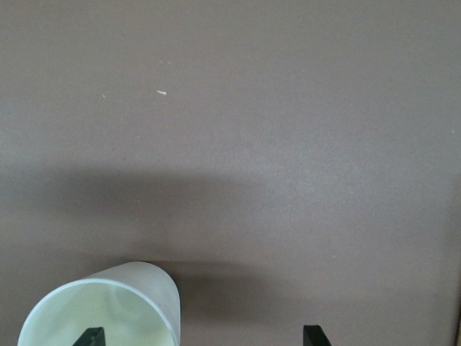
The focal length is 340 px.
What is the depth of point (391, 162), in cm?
22.9
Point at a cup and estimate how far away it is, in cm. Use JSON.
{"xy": [146, 343], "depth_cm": 22.4}
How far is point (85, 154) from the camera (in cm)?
22.6
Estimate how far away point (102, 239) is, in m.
0.231
